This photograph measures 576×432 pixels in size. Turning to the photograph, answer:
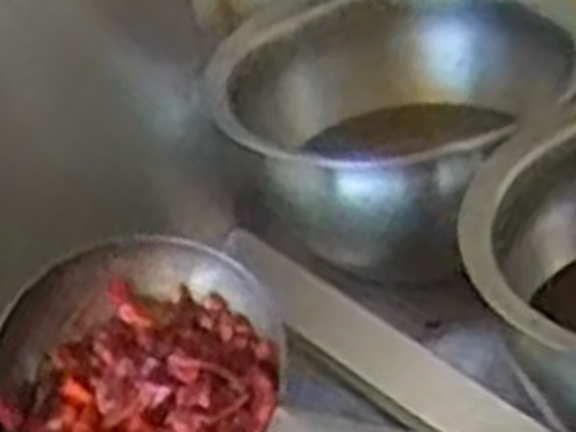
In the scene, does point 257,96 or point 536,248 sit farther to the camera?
point 257,96

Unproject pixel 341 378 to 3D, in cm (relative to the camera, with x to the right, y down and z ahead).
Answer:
(3.7, 11.4, 101.6)

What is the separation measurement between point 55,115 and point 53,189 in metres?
0.054

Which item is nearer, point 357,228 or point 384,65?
point 357,228

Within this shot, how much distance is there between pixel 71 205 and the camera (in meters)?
1.072

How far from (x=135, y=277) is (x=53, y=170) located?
0.462m

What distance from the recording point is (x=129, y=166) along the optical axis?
1089mm

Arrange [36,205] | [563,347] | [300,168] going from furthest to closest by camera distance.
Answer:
[36,205] → [300,168] → [563,347]

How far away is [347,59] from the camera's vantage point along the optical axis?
110.8cm

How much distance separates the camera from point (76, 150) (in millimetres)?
1073

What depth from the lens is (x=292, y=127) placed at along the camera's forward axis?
1.095m

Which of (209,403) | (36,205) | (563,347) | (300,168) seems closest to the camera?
(209,403)

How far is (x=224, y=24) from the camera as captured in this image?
1.123 metres

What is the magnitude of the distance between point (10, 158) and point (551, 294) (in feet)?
1.270

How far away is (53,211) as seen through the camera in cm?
106.2

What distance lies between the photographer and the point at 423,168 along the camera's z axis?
0.936 metres

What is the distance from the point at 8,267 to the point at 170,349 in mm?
468

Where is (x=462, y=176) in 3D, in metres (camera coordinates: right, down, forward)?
(0.114, -0.026, 0.952)

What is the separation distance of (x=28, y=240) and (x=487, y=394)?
1.137 feet

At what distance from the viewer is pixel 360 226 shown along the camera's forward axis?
995mm

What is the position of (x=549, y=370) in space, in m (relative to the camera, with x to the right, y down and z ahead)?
(0.140, 0.083, 0.767)

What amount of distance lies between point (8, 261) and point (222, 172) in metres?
0.176

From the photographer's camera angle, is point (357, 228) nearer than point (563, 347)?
No
